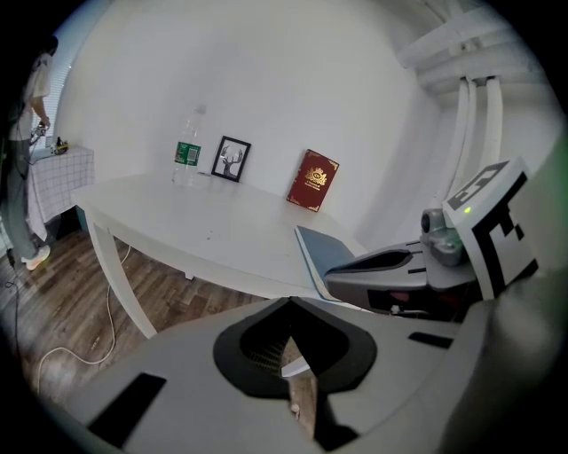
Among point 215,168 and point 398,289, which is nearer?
point 398,289

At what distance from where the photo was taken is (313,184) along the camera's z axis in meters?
0.637

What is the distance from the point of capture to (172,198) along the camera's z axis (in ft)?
0.762

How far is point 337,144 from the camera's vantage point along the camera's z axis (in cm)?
59.5

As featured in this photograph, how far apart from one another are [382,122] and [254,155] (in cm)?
74.1

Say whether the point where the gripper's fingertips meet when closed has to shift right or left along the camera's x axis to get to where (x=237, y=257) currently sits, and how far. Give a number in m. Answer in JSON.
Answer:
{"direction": "left", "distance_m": 0.070}

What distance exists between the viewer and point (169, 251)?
129mm

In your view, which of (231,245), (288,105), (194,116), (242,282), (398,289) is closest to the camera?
(398,289)

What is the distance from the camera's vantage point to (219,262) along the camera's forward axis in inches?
5.68

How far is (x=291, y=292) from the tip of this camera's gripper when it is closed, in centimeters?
5.6

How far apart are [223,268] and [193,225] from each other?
3.84 inches

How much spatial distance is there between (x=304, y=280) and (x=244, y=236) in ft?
0.394

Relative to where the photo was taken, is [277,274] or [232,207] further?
[232,207]

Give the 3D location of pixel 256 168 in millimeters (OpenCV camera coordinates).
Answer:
(-149, -299, 628)

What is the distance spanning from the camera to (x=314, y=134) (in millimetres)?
574

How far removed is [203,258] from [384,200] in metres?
0.954

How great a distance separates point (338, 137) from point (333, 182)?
23.5 cm

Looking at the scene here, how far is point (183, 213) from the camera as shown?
0.202 m

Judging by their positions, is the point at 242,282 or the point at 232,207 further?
the point at 232,207

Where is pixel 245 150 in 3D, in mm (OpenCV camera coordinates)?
(-197, -383, 584)

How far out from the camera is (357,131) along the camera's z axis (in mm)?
568

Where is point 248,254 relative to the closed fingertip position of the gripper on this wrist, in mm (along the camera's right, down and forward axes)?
(-60, -18, 69)

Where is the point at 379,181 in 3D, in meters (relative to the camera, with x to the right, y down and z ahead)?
(0.556, -0.283, 0.680)

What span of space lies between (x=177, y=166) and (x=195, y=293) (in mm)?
842

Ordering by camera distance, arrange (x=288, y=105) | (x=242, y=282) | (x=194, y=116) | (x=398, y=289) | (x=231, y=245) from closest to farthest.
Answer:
(x=398, y=289)
(x=242, y=282)
(x=231, y=245)
(x=194, y=116)
(x=288, y=105)

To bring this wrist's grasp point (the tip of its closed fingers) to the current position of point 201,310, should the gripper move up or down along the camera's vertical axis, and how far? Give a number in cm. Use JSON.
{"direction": "down", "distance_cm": 45.7}

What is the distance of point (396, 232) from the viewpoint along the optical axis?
825 millimetres
